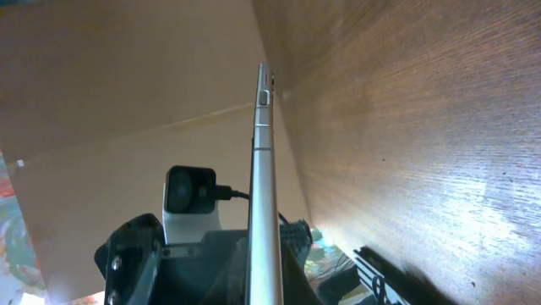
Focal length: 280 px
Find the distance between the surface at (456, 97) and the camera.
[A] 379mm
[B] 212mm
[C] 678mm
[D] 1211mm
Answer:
B
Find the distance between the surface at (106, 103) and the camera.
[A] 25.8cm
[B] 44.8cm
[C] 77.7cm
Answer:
C
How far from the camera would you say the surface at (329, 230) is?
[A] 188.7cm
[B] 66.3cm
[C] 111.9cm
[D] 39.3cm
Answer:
B
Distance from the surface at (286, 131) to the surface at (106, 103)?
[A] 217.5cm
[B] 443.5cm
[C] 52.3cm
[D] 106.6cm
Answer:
C
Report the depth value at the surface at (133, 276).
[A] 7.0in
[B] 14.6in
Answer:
A
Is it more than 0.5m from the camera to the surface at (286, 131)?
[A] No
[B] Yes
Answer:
B
